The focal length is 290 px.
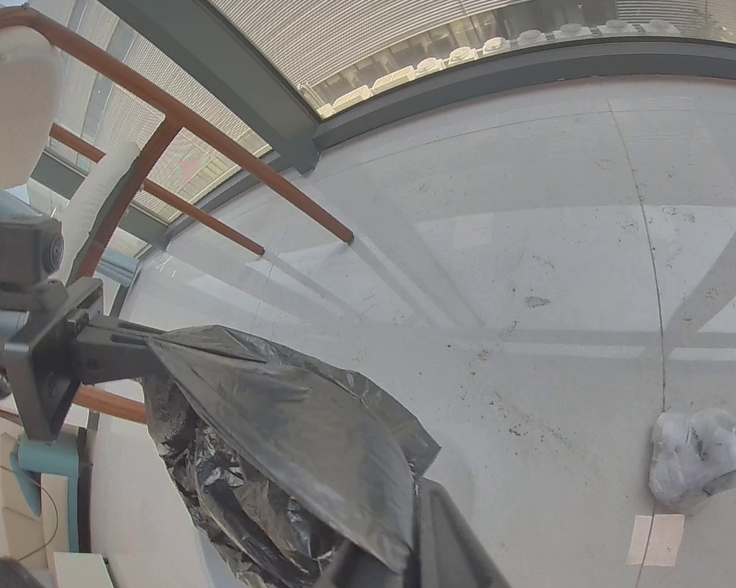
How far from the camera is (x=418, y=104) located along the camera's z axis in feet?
2.222

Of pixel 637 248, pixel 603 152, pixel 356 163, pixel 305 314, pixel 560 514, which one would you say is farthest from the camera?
pixel 356 163

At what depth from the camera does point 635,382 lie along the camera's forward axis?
9.15 inches

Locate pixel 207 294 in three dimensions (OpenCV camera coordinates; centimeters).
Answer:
(-57.2, -1.0, 100.0)

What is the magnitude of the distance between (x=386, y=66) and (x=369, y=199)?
0.391m

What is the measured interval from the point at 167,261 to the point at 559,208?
195.9cm

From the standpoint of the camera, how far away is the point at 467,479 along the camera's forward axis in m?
0.302

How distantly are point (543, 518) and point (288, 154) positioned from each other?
102.8 centimetres

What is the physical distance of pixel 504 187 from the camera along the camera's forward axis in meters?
0.456

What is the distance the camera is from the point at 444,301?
1.417 ft

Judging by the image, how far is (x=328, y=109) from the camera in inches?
33.71

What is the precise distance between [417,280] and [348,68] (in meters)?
0.657

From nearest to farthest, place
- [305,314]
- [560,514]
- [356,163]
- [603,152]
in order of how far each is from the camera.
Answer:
[560,514] < [603,152] < [305,314] < [356,163]

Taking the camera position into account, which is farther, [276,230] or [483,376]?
[276,230]

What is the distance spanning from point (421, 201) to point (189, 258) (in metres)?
1.230

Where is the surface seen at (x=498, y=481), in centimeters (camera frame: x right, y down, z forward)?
(15.0, 22.3, 27.9)

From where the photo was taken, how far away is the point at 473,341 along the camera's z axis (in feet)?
1.241

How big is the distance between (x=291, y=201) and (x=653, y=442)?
0.630 metres

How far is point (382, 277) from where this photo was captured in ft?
1.731

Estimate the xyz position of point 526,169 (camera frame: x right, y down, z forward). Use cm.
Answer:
(26.5, -22.3, 44.3)

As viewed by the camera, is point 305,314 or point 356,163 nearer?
point 305,314

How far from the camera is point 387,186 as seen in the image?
2.097 feet

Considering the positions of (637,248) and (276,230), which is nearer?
(637,248)
